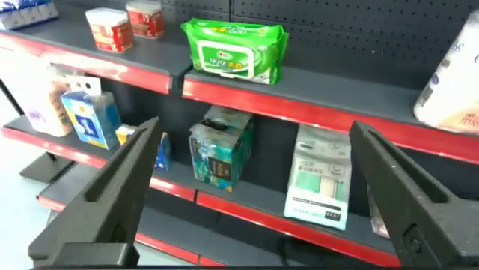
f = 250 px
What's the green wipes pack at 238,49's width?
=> 10.6 cm
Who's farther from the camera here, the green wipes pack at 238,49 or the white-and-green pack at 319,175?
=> The white-and-green pack
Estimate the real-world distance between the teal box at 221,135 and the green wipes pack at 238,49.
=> 27.2 cm
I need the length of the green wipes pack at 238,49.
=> 18.5 cm
